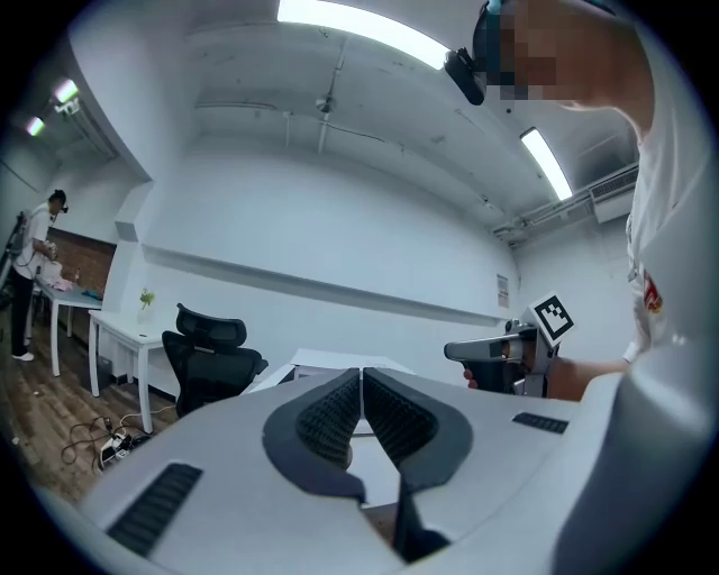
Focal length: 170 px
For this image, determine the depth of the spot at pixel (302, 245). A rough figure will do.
Estimated at 153 centimeters.
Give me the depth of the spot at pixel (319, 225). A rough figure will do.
I'd estimate 161 centimeters.
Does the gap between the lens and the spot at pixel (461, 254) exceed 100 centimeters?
Yes.
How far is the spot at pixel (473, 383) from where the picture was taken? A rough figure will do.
About 21 centimeters from the camera.
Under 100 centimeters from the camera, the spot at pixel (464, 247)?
No.
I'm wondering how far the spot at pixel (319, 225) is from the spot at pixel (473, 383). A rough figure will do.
The distance is about 170 centimeters.
